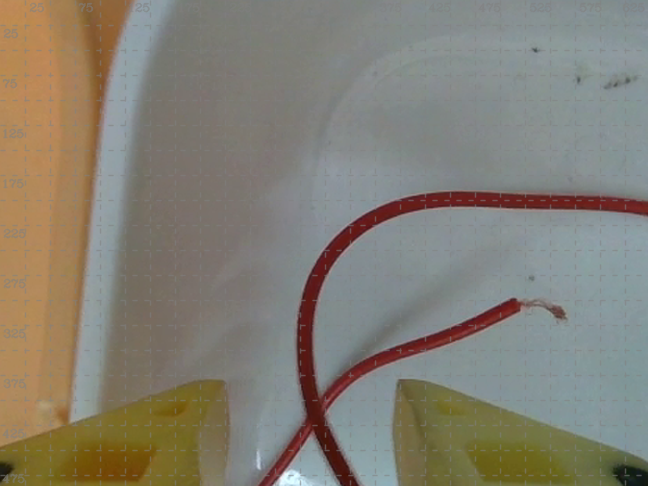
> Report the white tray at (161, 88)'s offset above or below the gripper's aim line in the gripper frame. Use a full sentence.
In the wrist view, the vertical jog that puts the tool tip in line with the white tray at (161, 88) is 5.2 cm up.
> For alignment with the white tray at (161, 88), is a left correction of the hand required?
yes
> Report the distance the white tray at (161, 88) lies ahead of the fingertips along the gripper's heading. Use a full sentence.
The approach depth from the fingertips to the white tray at (161, 88) is about 1.1 cm.
